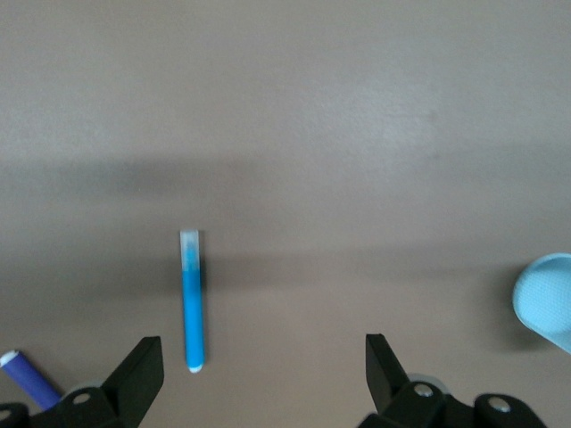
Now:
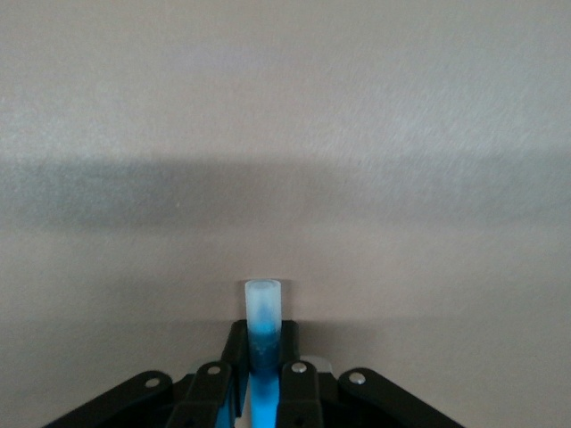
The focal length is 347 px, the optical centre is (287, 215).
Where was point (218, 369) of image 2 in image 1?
on the gripper
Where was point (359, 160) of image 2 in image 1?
[230, 164]
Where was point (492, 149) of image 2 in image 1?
[297, 156]
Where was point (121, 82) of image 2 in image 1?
[108, 127]
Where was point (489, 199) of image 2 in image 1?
[297, 181]
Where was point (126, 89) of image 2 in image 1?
[110, 130]
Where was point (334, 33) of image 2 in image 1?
[214, 101]
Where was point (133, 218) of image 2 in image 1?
[117, 195]
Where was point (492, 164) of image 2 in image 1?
[298, 164]
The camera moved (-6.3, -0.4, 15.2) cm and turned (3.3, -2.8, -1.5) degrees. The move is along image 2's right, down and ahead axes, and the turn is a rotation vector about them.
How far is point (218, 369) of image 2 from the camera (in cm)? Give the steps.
In image 1: it moves with the camera, so can't triangulate
Depth by eye ≈ 11.7 cm
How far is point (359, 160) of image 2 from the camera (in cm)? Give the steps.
In image 1: (230, 164)
Lens distortion: small
With the camera's turn undone = (230, 164) rotated by (-3.3, 2.8, 1.5) degrees = (249, 183)
Disparity in x = 249 − 359 = -110 px
Pixels from centre = 249 − 287 = -38 px
Depth = (focal length × move right − pixels from centre × move ahead) / disparity = (347 × (-6.3) − (-38) × 15.2) / (-110) = (-2186.1 − (-577.6)) / (-110) = -1608.5 / (-110) = 14.6 cm
